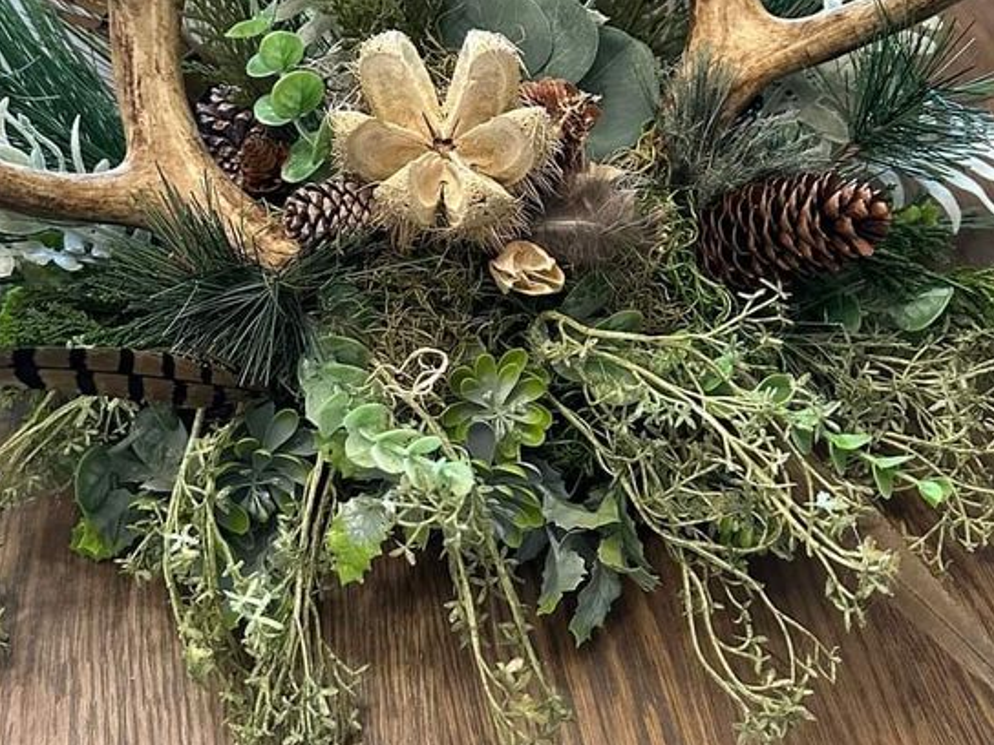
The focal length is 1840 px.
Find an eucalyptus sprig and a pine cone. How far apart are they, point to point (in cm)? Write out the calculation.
Eucalyptus sprig: pixel (265, 37), depth ≈ 75.1 cm
Pine cone: pixel (790, 229), depth ≈ 74.8 cm
Difference across the image ≈ 22.7 cm
Depth difference = 75.1 - 74.8 = 0.3 cm
Total distance = √(difference across the image² + depth difference²) = √(22.7² + 0.3²) = 22.7 cm
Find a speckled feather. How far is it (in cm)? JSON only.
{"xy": [64, 375], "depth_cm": 68.7}
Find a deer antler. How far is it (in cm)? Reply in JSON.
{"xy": [134, 22], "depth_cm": 76.2}
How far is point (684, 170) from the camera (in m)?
0.799
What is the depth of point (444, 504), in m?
0.681
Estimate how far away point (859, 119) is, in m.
0.818
